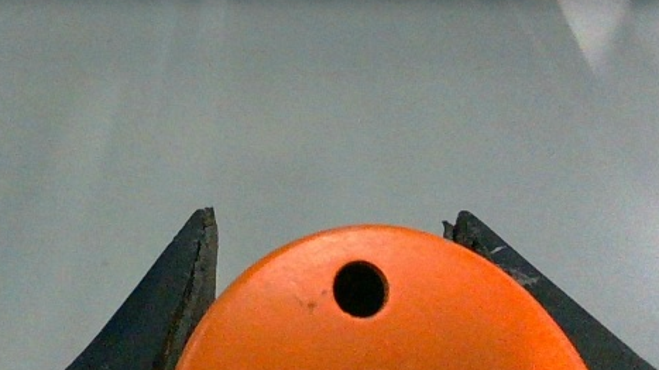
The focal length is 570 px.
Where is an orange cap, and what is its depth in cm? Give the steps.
Pixel: (371, 339)
Edge pixels: (191, 341), (567, 341)
Size in pixels = 567 - 191 = 376 px
Real size ≈ 4.2 cm
Distance = focal length * real size / size in pixels = 570 * 4.2 / 376 = 6.4 cm
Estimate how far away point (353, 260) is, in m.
0.067
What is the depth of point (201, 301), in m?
0.080
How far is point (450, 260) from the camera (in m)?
0.066
